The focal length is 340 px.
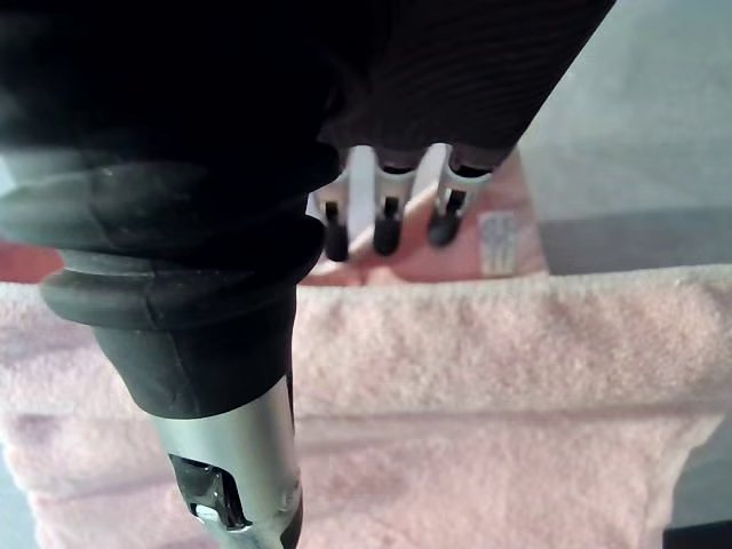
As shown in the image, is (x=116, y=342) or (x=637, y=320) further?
(x=637, y=320)

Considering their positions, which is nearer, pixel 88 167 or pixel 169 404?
pixel 88 167

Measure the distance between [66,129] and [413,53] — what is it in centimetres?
5.4

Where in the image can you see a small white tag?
(500,243)

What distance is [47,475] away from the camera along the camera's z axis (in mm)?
201

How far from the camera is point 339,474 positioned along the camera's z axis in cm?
21.2

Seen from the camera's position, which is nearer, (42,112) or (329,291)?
(42,112)

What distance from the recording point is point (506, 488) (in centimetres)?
20.6

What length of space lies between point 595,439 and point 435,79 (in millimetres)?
227

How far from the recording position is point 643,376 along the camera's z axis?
0.619 ft

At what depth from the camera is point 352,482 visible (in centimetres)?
21.3

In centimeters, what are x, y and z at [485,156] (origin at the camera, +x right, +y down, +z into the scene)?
(3.7, -3.8, 9.8)

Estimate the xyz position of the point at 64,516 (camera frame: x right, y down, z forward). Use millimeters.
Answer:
(-186, 144, 214)

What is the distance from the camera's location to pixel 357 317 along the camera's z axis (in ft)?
0.611

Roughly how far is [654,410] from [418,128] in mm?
228

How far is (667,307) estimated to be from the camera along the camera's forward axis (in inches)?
7.16

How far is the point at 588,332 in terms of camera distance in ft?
0.609

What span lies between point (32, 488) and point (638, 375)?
1.180 ft
